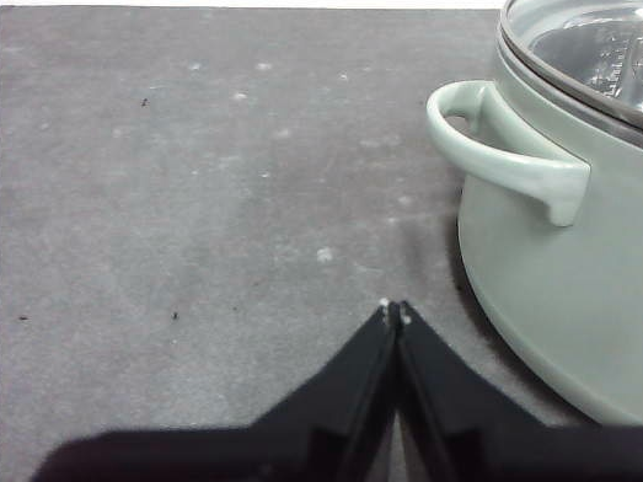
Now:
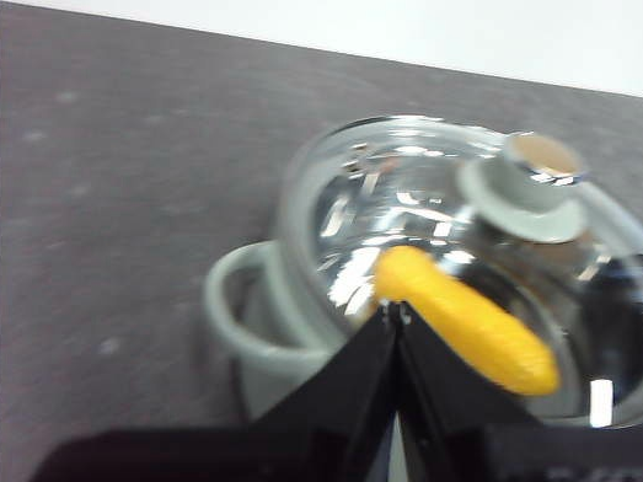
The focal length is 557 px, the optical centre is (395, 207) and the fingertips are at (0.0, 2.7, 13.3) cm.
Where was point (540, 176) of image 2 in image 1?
out of view
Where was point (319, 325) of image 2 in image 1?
[572, 135]
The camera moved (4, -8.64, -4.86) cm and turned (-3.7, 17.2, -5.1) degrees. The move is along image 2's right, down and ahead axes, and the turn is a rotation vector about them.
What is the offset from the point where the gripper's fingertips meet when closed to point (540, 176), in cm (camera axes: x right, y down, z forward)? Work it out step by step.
Same point in image 1: out of view, so can't triangulate
Estimated depth ≈ 27.0 cm
Right of the camera = (x - centre x) · depth / focal length = (540 - 395) · 27.0 / 557 = 7.0 cm
Down from the camera = (y - centre y) · depth / focal length = (176 - 207) · 27.0 / 557 = -1.5 cm
Offset = (right, down, depth) - fingertips = (7.0, -1.5, 27.0) - (0.0, 2.7, 13.3) = (7.0, -4.2, 13.7) cm
Between the fingers? no
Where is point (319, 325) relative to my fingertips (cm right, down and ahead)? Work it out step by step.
Same point in image 1: (572, 135)
Lens distortion: small
Corrected for the turn = (572, 135) rotated by (3.7, -17.2, 5.1) degrees = (407, 110)
Disparity in y = 110 - 325 = -215 px
Pixels from centre = 110 - 207 = -97 px
Depth = (focal length · move down - pixels from centre · move ahead) / disparity = (557 · (-8.64) - (-97) · (-4.86)) / (-215) = (-4812.48 - 471.42) / (-215) = -5283.9 / (-215) = 24.6 cm
Right of the camera = (x - centre x) · depth / focal length = (319 - 395) · 24.6 / 557 = -3.4 cm
Down from the camera = (y - centre y) · depth / focal length = (325 - 207) · 24.6 / 557 = 5.2 cm
Offset = (right, down, depth) - fingertips = (-3.4, 5.2, 24.6) - (0.0, 2.7, 13.3) = (-3.4, 2.5, 11.3) cm
Between the fingers? no
